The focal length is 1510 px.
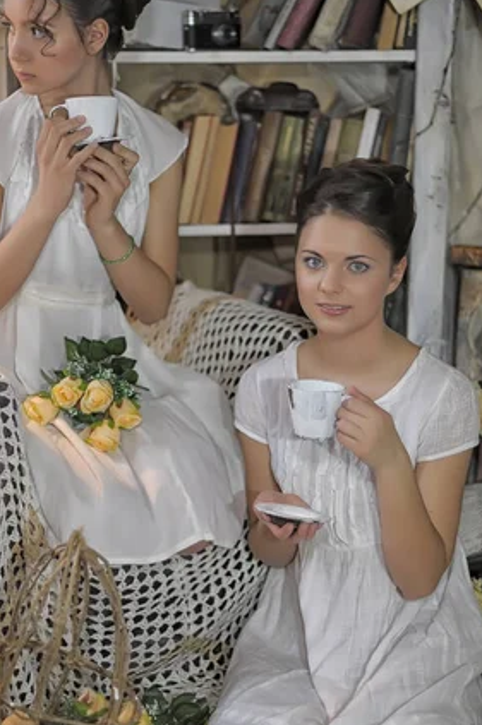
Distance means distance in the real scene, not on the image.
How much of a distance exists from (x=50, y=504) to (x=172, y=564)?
8.7 inches

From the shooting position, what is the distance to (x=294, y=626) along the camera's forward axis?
2334 millimetres

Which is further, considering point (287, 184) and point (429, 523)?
point (287, 184)

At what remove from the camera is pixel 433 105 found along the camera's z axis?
322 centimetres

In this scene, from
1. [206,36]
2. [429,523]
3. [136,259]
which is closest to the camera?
[429,523]

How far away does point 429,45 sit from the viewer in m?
3.20

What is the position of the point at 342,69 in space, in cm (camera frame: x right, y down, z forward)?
(24, -68, 351)

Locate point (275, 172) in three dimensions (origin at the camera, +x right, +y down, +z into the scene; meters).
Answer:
(0.08, -0.43, 3.39)

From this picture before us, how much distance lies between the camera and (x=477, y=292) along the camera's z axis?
3234 millimetres

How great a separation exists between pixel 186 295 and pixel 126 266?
41cm

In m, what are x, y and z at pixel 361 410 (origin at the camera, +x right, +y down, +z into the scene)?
(0.17, 0.07, 2.09)

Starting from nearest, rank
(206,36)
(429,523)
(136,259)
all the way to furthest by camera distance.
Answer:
(429,523) < (136,259) < (206,36)

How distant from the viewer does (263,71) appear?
3567 millimetres

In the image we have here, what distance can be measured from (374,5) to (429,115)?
27cm

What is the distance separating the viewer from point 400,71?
3.29 meters

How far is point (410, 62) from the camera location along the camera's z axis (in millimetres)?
3276

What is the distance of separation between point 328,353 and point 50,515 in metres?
0.49

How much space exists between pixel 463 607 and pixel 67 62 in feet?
3.53

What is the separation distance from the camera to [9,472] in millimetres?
2282

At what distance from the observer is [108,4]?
250 cm

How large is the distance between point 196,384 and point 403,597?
0.59 m

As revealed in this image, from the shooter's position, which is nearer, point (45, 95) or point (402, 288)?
point (45, 95)
